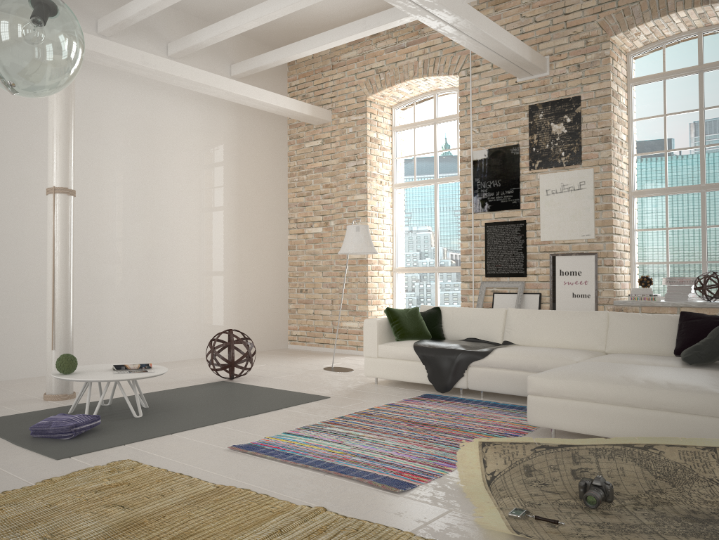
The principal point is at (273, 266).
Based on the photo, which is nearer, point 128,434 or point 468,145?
point 128,434

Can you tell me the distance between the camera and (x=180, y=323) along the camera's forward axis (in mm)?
8498

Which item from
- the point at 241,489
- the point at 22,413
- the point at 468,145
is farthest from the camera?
the point at 468,145

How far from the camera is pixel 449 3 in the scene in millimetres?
5604

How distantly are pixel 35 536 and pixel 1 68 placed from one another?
2001 mm

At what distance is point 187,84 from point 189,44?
72 cm

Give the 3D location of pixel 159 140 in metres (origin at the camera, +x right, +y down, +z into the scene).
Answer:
(-1.51, -1.66, 8.29)

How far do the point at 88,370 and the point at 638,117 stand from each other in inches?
263

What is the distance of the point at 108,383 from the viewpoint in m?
4.85

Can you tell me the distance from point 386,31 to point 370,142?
5.07 ft

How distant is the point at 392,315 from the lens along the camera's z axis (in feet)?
21.4

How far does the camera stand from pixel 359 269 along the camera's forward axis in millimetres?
9116

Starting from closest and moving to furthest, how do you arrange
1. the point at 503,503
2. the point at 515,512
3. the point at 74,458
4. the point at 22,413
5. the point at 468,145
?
1. the point at 515,512
2. the point at 503,503
3. the point at 74,458
4. the point at 22,413
5. the point at 468,145

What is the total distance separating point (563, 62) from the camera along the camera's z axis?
7199 millimetres

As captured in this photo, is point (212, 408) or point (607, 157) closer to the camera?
point (212, 408)

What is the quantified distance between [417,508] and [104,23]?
6708 mm

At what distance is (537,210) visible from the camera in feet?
24.2

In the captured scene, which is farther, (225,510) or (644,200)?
(644,200)

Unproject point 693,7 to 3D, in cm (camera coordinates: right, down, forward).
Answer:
(425, -262, 634)

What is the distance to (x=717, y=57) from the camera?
6.76 meters

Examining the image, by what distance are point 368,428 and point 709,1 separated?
556 centimetres

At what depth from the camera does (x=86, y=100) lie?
7533 mm

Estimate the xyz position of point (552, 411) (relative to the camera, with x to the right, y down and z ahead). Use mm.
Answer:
(1849, 959, 4148)
